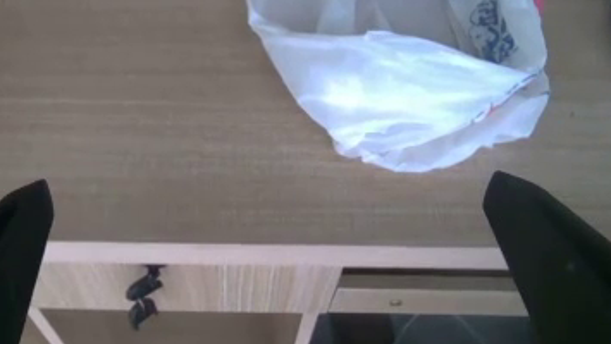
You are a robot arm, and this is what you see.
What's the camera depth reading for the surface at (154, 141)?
Around 0.431 m.
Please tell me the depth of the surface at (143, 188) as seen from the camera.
Around 0.403 m.
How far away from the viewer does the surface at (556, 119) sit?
0.497 m, roughly.
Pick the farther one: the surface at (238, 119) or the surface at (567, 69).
The surface at (567, 69) sits farther back.
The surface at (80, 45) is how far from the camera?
Its depth is about 0.488 m.
